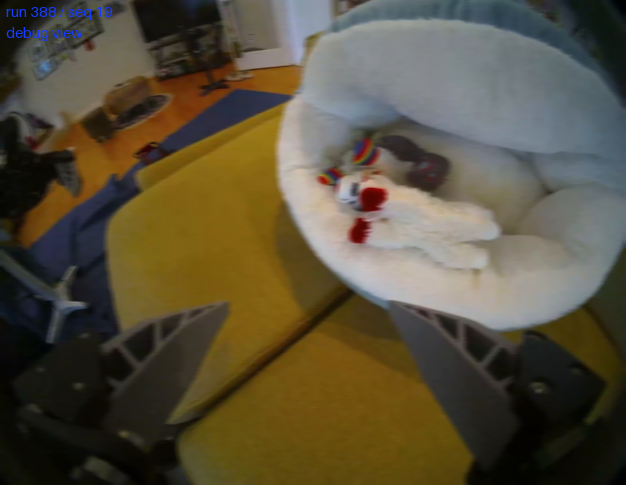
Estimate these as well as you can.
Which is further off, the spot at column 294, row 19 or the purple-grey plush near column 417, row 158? the spot at column 294, row 19
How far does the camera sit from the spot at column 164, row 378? 6.6 cm
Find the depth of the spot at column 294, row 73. 271.9 cm
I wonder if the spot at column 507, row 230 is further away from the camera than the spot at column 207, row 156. no
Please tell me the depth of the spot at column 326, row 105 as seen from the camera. 34.5 cm
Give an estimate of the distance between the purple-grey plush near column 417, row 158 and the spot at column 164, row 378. 37.6 cm
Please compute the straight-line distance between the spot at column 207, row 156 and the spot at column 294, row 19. 311.0 cm
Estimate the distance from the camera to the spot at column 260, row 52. 285.6 cm
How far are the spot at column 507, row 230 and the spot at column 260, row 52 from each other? 365.5 cm
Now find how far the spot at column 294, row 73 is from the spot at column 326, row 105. 299.6 cm
